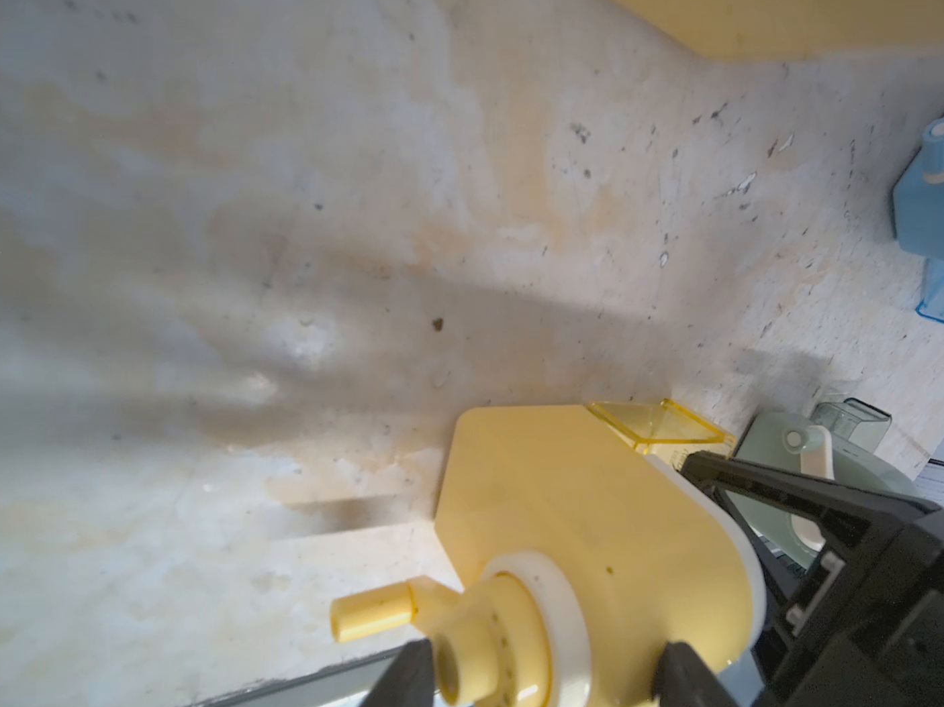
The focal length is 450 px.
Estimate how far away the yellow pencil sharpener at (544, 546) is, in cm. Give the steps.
Real size ~ 8.7 cm
Endpoints: (443, 477), (722, 669)
Size in pixels = sqrt((722 - 443)**2 + (669 - 477)**2) = 339 px
Distance = focal length * real size / size in pixels = 450 * 8.7 / 339 = 11.5 cm
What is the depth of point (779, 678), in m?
0.13
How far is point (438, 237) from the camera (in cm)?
11.0
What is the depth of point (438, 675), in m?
0.09
